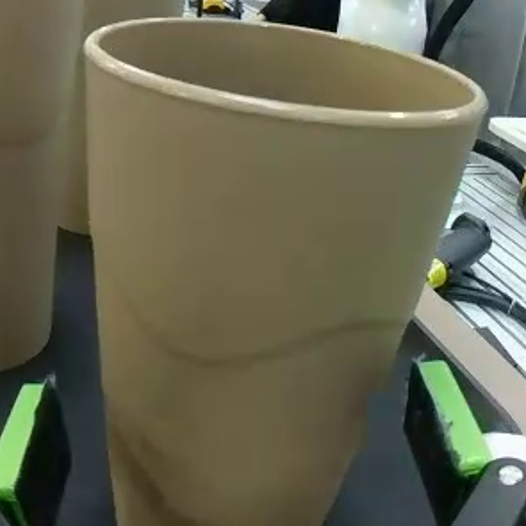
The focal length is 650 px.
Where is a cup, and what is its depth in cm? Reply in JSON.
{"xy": [279, 164], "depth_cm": 10.2}
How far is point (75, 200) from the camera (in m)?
0.352
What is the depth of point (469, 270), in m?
0.664
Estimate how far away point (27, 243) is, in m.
0.223
